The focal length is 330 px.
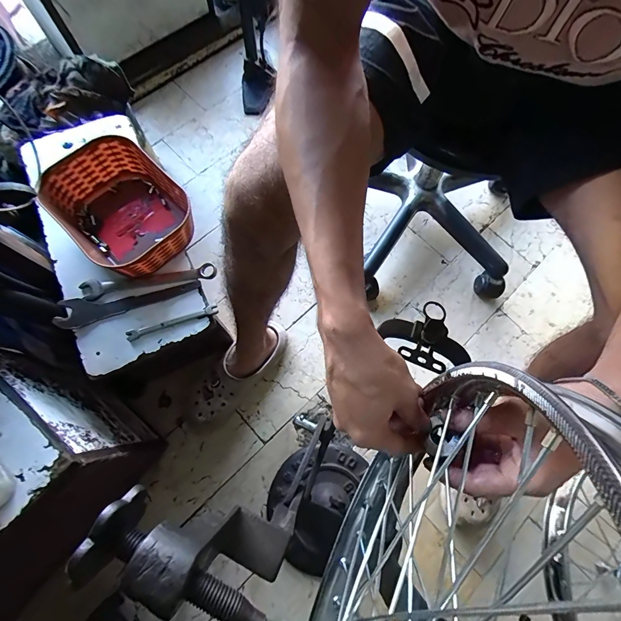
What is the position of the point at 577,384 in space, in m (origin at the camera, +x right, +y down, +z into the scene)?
(0.202, 0.056, 0.252)

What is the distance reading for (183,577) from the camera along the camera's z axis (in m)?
0.205

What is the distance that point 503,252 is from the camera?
2.725 feet

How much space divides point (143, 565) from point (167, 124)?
976mm

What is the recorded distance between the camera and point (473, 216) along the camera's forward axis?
853mm

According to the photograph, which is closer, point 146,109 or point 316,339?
point 316,339

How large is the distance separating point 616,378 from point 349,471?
50.9cm

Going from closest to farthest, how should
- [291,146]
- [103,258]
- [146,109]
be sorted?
[291,146], [103,258], [146,109]

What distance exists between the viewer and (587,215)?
0.356 m

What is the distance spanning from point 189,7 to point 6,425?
1084 mm

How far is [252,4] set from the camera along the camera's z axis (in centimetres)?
75.7

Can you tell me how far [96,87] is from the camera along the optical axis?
2.053 ft

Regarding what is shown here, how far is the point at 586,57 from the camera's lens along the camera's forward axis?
237mm

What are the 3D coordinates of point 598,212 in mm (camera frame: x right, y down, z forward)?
(299, -102, 345)

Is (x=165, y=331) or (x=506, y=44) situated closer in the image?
(x=506, y=44)

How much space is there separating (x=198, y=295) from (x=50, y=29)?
2.743 feet

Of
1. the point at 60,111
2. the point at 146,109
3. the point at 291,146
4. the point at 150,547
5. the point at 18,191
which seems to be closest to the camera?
the point at 150,547

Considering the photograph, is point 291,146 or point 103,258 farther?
point 103,258

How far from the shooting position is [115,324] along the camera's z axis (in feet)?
1.632

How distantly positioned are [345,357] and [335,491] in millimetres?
496

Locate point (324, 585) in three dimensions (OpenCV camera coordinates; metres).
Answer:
(0.016, 0.315, 0.380)

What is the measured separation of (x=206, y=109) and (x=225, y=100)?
0.186ft

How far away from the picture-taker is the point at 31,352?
0.519 m
